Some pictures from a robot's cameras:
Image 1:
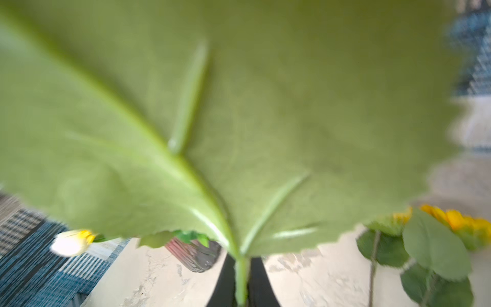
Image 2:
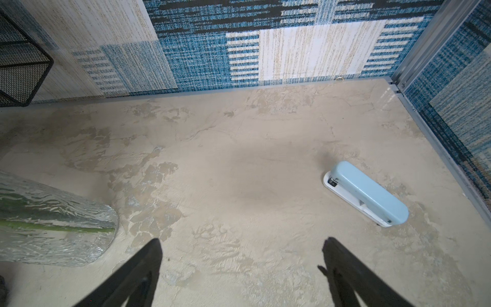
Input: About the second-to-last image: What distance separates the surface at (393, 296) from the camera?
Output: 0.270 meters
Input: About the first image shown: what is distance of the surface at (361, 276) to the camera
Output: 0.301 meters
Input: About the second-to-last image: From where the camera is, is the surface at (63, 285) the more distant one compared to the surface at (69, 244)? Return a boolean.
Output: True
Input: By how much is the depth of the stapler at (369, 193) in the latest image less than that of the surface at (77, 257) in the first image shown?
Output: 0.383 meters
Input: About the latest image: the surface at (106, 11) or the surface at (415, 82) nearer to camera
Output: The surface at (106, 11)
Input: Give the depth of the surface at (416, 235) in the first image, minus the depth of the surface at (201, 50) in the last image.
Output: -0.109 meters
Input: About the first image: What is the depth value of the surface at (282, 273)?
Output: 0.362 meters
